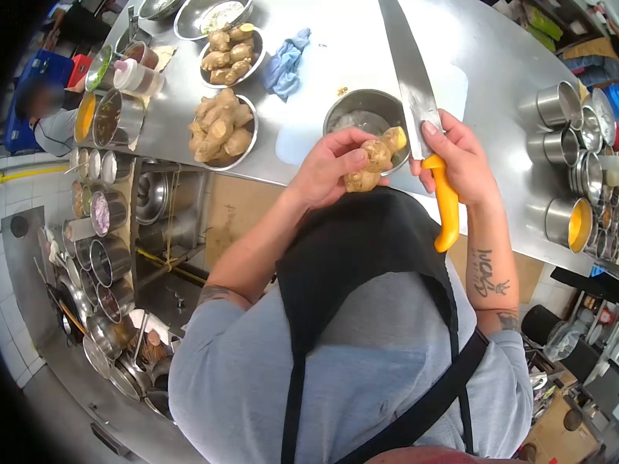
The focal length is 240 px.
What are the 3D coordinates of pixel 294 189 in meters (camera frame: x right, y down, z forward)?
(-0.020, -0.055, 0.308)

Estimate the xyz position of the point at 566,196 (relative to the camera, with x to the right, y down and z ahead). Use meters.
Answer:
(0.795, -0.113, 0.401)

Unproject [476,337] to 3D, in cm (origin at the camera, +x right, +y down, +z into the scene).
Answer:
(18.4, 12.3, 20.2)

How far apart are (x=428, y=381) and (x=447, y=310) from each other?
8.9cm

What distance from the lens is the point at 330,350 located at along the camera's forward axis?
176 millimetres

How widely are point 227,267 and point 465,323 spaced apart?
33.2 cm

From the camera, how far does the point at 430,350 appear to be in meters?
0.172

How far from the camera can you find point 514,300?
0.862ft

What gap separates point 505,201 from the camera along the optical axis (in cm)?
46.0

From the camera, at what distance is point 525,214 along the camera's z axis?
0.459 meters

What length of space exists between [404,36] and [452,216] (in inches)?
9.46

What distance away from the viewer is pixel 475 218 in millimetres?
261

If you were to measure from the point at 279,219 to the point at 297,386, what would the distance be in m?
0.224

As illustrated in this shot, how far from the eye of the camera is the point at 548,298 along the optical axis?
1.252m

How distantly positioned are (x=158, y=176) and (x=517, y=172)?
137.9cm

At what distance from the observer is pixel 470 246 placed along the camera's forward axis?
298 mm

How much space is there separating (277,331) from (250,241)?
0.581 ft

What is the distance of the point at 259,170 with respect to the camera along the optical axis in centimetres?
52.3
